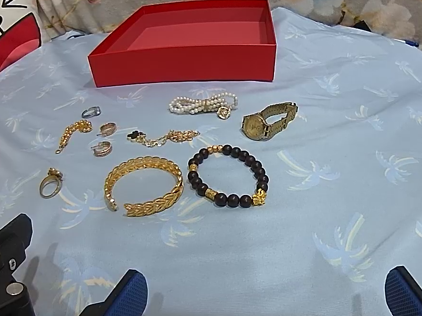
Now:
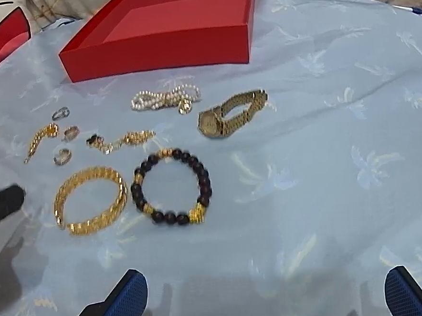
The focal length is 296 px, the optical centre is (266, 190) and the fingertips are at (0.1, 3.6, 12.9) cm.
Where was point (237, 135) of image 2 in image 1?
[277, 139]
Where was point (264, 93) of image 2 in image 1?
[294, 105]
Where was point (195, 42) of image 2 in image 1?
[227, 57]
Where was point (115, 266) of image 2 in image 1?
[180, 244]
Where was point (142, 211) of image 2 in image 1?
[204, 195]
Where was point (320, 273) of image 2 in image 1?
[374, 244]
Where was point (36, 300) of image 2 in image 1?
[87, 280]
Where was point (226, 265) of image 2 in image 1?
[293, 240]
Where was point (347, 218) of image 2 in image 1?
[384, 203]
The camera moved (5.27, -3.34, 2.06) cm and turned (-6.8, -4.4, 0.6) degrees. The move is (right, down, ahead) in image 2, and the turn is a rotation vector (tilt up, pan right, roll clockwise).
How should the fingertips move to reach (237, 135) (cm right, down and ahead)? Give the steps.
In image 1: (277, 139)
Lens distortion: small
Without the rotation = (277, 139) rotated by (6.8, 4.4, -0.6) degrees = (300, 101)
Disparity in x = 300 - 237 = 63 px
Pixels from centre = 300 - 266 = 34 px
Depth = (focal length * move right - pixels from centre * move ahead) / disparity = (296 * 5.27 - 34 * 2.06) / 63 = (1559.92 - 70.04) / 63 = 1489.88 / 63 = 23.6 cm
Right of the camera = (x - centre x) * depth / focal length = (237 - 266) * 23.6 / 296 = -2.3 cm
Down from the camera = (y - centre y) * depth / focal length = (135 - 190) * 23.6 / 296 = -4.4 cm
From the fingertips = (right, down, depth) - fingertips = (-2.3, -4.4, 23.6) - (0.1, 3.6, 12.9) = (-2.4, -8.0, 10.7) cm
Between the fingers? no
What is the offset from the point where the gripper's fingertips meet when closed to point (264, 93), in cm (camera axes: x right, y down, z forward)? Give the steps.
In image 1: (294, 105)
Lens distortion: small
Without the rotation = (294, 105) rotated by (6.8, 4.4, -0.6) degrees = (318, 64)
Disparity in x = 318 - 264 = 54 px
Pixels from centre = 318 - 266 = 52 px
Depth = (focal length * move right - pixels from centre * move ahead) / disparity = (296 * 5.27 - 52 * 2.06) / 54 = (1559.92 - 107.12) / 54 = 1452.8 / 54 = 26.9 cm
Right of the camera ~ -0.3 cm
Down from the camera ~ -9.2 cm
From the fingertips = (right, down, depth) - fingertips = (-0.3, -9.2, 26.9) - (0.1, 3.6, 12.9) = (-0.4, -12.8, 14.0) cm
Between the fingers? no
